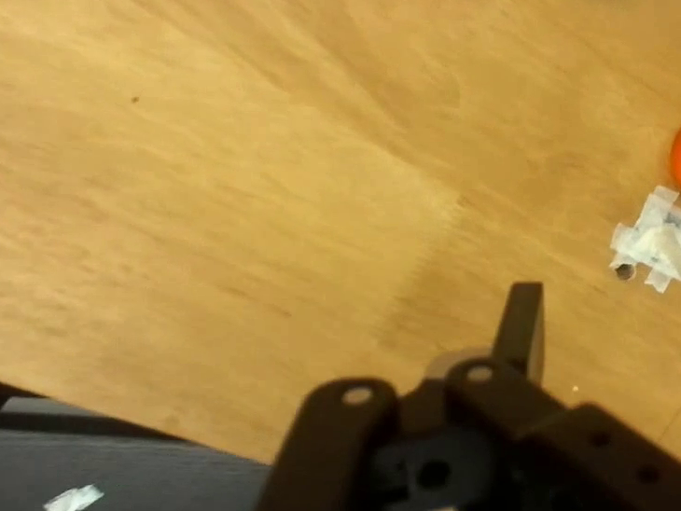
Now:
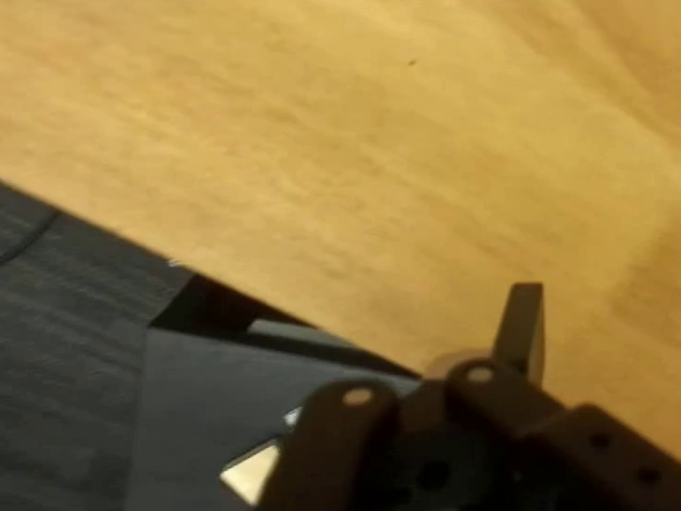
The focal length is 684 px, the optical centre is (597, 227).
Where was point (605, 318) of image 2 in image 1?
[378, 352]
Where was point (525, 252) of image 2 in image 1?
[279, 291]
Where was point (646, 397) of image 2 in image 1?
hidden
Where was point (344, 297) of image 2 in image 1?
[69, 356]
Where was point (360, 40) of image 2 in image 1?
[68, 75]
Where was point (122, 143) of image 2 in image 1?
out of view
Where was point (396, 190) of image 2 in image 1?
[124, 234]
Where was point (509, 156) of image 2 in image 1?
[256, 192]
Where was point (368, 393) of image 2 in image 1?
on the gripper
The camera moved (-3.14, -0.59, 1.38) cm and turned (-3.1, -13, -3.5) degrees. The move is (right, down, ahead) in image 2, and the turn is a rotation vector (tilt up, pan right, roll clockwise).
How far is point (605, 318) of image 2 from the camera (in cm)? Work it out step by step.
Match in image 1: (378, 352)
Lens distortion: small
Without the rotation = (378, 352) rotated by (3.1, 13, 3.5) degrees = (535, 301)
Shift in x = 535 - 605 = -70 px
Pixels from centre = 535 - 597 = -62 px
Depth = (focal length * move right - pixels from centre * move ahead) / shift = (684 * (-3.14) - (-62) * 1.38) / (-70) = (-2147.76 - (-85.56)) / (-70) = -2062.2 / (-70) = 29.5 cm
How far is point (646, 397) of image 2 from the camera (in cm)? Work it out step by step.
Match in image 1: hidden, so can't triangulate
Depth ~ 31.5 cm
